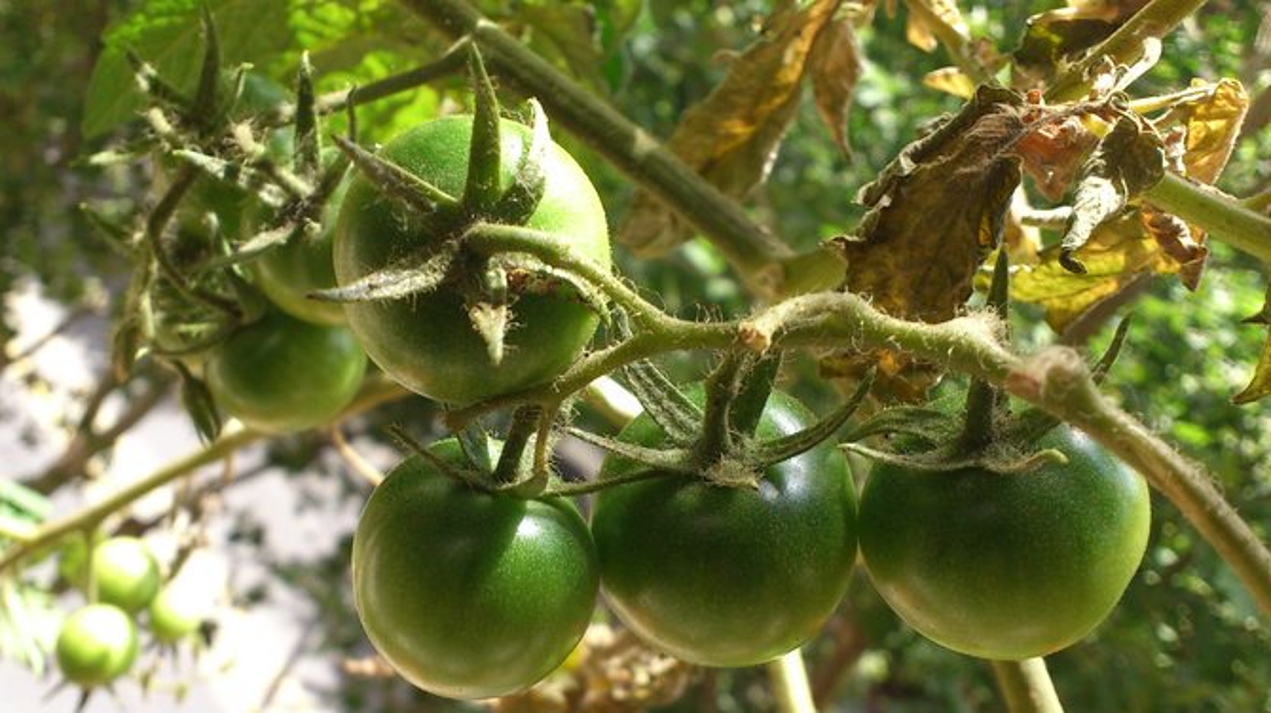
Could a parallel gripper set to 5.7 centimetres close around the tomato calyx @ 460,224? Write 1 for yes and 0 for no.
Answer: 1
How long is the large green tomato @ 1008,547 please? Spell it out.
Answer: Four centimetres
